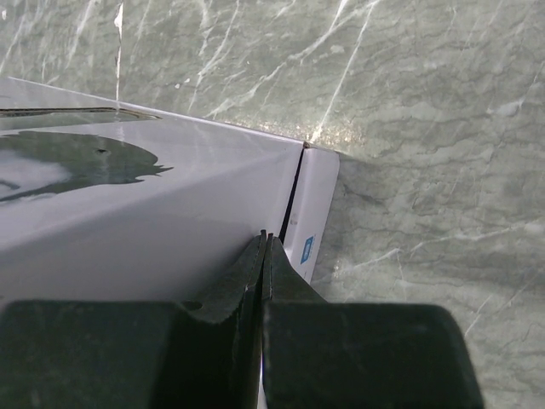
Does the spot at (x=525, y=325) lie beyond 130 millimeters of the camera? yes
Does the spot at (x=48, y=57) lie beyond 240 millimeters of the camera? yes
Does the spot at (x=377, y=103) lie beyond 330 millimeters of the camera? no
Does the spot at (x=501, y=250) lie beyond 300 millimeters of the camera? no
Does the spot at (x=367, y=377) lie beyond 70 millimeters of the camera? no
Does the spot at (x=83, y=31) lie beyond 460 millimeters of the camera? no
